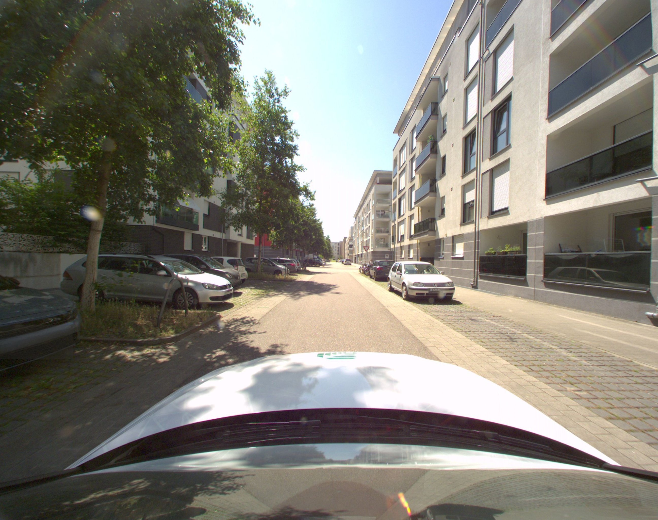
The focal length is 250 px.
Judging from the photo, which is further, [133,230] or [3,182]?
[133,230]

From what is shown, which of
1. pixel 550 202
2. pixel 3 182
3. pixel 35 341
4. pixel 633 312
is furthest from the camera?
pixel 3 182

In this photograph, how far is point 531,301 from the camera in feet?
28.5

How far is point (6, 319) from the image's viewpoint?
9.18 ft

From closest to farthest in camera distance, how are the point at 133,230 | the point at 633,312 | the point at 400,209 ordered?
the point at 633,312
the point at 133,230
the point at 400,209

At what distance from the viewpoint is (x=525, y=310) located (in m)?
7.08

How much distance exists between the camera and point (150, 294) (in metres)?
6.82

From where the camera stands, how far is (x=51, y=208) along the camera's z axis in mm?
9883

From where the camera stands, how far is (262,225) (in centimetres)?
1736

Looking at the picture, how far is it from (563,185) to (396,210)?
21.3 meters

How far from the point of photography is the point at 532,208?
924 centimetres

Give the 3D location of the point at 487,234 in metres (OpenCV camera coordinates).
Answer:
(7.85, -1.22, 12.53)

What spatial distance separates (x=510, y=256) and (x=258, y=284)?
12378 mm

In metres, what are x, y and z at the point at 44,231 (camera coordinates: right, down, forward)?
(-10.83, -1.02, 9.22)

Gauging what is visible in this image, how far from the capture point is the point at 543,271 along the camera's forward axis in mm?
8672

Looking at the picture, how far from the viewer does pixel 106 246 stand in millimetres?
11685

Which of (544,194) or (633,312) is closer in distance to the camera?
(633,312)

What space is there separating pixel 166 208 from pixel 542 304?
1251 centimetres

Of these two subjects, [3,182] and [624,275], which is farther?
[3,182]

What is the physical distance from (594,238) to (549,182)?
243 cm

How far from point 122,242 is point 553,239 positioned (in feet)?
62.3

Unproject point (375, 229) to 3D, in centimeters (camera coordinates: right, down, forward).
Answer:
(808, -556, 4744)

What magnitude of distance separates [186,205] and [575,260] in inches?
491
